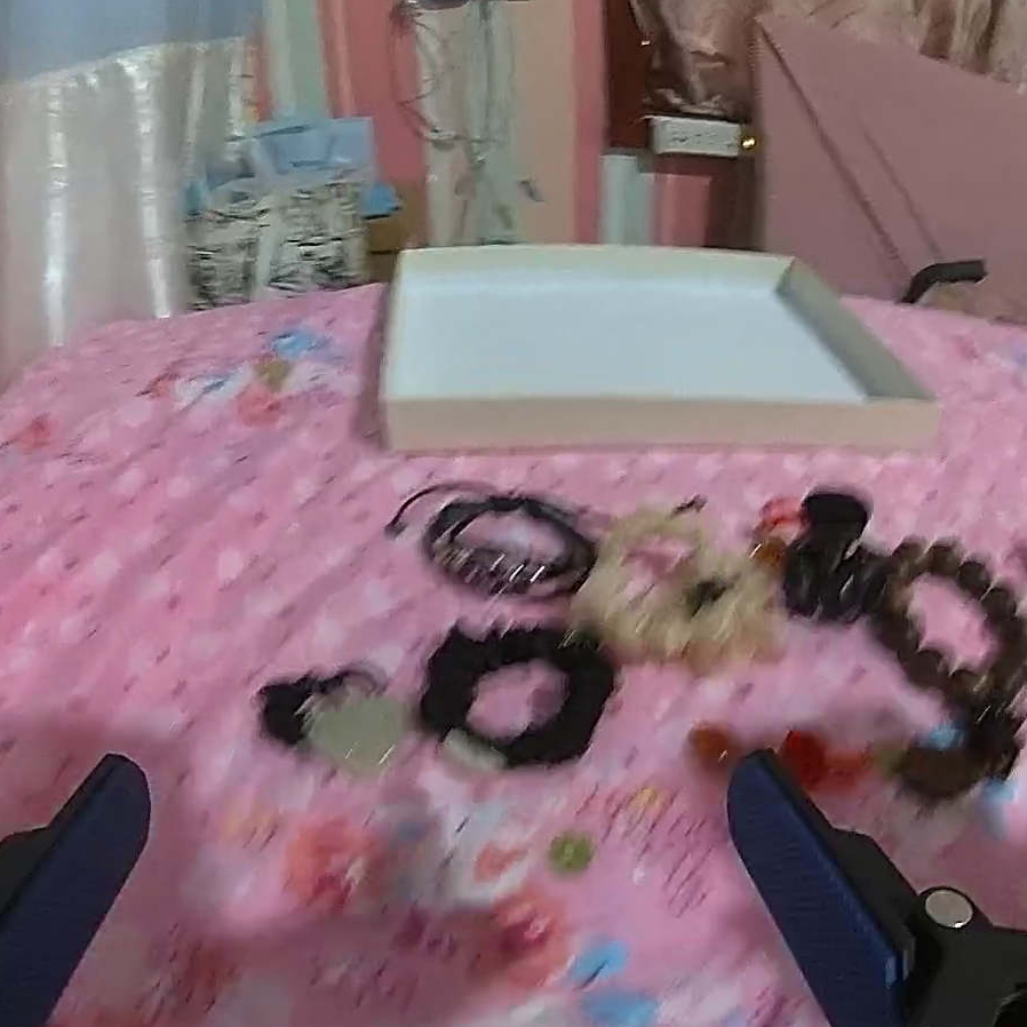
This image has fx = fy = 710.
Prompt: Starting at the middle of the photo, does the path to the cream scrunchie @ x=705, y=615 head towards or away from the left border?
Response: Away from.

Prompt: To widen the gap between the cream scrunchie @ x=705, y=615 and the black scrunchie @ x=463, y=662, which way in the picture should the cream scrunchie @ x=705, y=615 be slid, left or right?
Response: Right.

